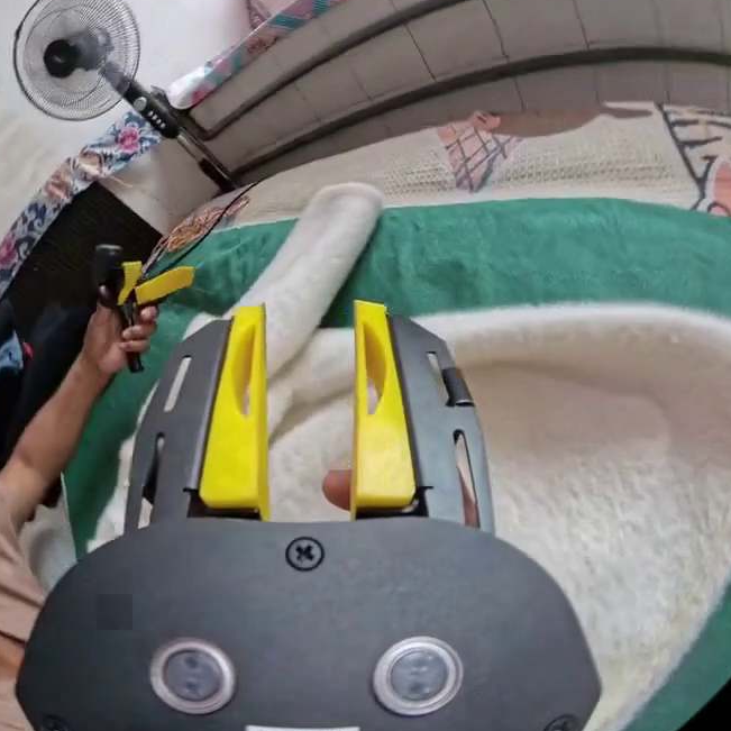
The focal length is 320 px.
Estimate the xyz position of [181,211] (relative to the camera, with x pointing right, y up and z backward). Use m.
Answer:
(-0.856, 0.705, -1.188)

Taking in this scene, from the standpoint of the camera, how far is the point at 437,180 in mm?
390

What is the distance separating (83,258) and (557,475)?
1.522 metres

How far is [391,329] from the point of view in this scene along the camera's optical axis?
0.336ft

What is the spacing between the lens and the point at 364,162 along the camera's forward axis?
526 millimetres

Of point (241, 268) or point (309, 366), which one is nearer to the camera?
point (309, 366)

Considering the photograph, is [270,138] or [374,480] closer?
[374,480]

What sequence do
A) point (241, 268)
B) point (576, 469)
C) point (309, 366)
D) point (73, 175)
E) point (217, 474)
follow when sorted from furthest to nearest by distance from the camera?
point (73, 175)
point (241, 268)
point (309, 366)
point (576, 469)
point (217, 474)

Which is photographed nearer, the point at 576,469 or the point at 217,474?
the point at 217,474

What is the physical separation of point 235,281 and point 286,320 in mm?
316

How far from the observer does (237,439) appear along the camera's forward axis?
0.070 meters

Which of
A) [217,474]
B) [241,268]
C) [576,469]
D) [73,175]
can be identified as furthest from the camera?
[73,175]

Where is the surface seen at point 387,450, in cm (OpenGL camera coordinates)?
(0.5, -2.0, -7.4)

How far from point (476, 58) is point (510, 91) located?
136mm

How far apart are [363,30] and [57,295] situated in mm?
1475

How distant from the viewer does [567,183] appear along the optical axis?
0.894ft

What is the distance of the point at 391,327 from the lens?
0.103 m

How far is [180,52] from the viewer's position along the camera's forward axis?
948 mm

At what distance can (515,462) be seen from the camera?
0.181 m

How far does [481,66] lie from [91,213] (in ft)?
5.009

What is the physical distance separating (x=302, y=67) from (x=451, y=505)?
125.9 cm

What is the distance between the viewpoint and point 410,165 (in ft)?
1.441

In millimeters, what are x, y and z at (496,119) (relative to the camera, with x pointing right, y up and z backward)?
(226, 371, -382)
